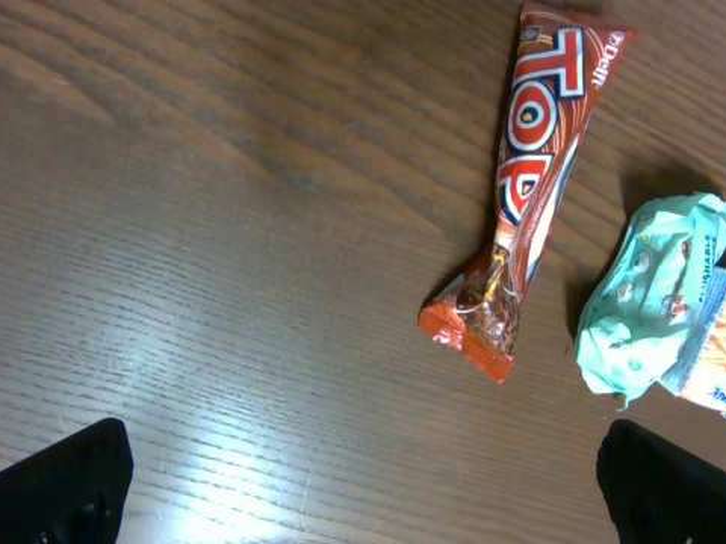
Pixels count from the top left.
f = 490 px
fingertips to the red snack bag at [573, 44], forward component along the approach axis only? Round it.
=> 16 cm
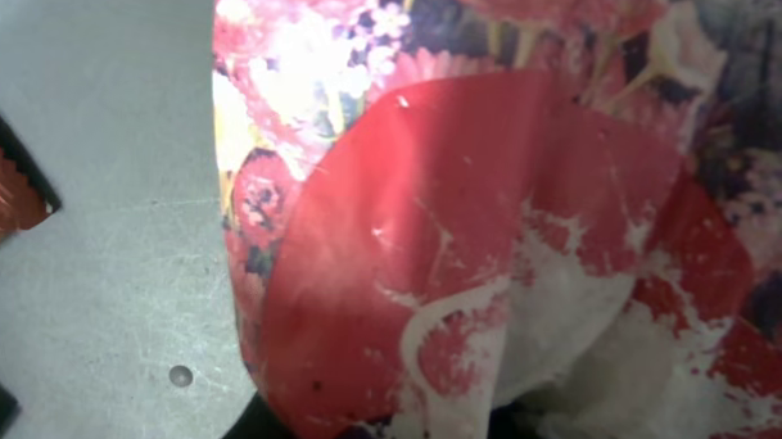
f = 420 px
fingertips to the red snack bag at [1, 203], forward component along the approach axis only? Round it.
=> 2 cm
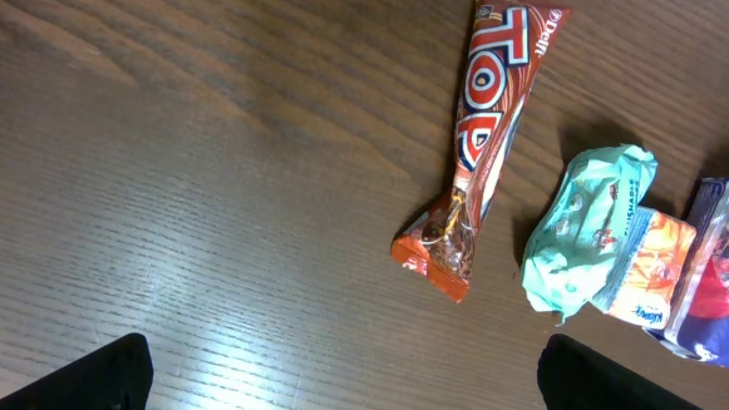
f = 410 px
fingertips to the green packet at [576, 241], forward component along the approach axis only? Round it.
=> 14 cm
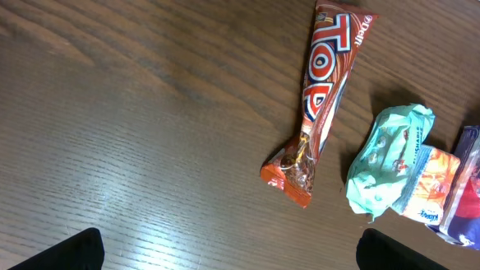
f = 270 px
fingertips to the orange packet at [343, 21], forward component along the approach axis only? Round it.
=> 17 cm
